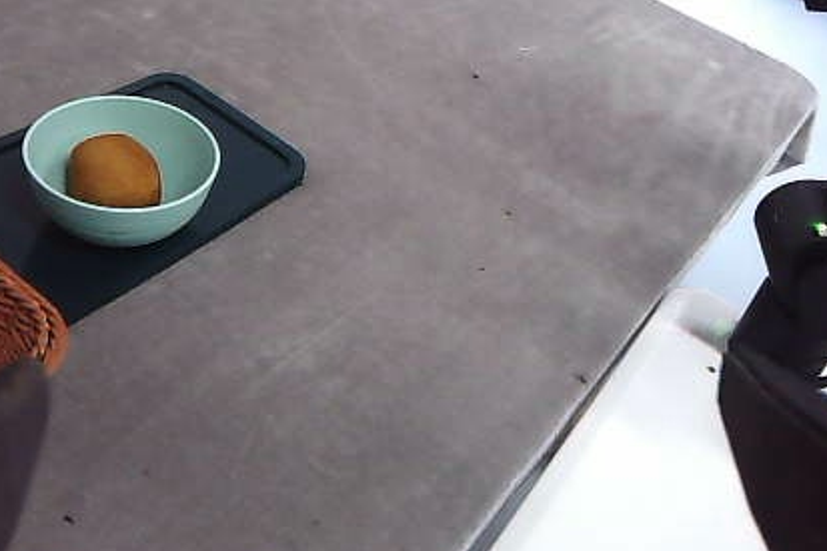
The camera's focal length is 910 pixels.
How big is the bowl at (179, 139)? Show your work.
Physical size ≈ 11.7 cm
Edges: (27, 171), (217, 171)
Apparent size = 217 - 27 = 190 px
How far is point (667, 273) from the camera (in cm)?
70.1
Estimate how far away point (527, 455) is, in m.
0.536
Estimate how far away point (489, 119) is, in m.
0.817
